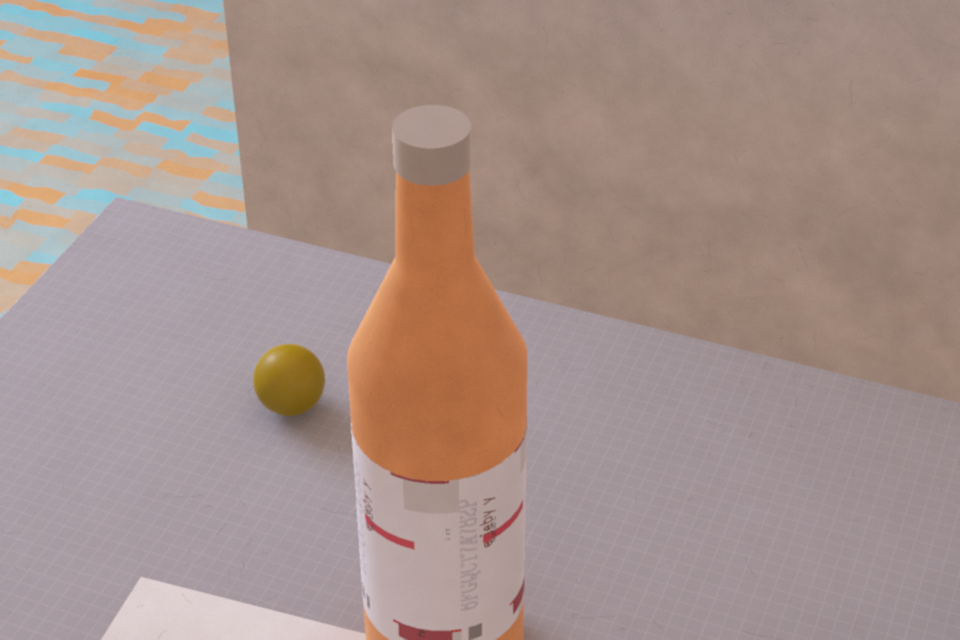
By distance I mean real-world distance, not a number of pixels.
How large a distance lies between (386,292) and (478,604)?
163 mm

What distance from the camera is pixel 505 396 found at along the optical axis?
747 mm

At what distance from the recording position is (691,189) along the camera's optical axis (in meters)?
1.224

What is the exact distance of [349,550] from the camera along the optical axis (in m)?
0.936

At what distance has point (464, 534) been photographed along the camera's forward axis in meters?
0.783

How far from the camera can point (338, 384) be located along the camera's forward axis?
103.5 centimetres

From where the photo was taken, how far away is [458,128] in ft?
2.271

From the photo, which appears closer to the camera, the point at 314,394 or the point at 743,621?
the point at 743,621

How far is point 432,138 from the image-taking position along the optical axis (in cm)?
68.7

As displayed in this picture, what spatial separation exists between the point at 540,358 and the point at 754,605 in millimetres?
215

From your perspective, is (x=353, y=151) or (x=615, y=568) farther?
(x=353, y=151)

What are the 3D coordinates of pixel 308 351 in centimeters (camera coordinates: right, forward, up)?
(-9.4, 100.3, -1.7)

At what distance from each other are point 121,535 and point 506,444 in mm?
273

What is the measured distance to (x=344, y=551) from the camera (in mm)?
935

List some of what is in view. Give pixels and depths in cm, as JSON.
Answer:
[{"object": "ball", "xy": [289, 379], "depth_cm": 98.8}]

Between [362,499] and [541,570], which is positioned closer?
[362,499]

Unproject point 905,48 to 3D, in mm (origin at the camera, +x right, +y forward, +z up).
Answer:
(257, 1101, 164)
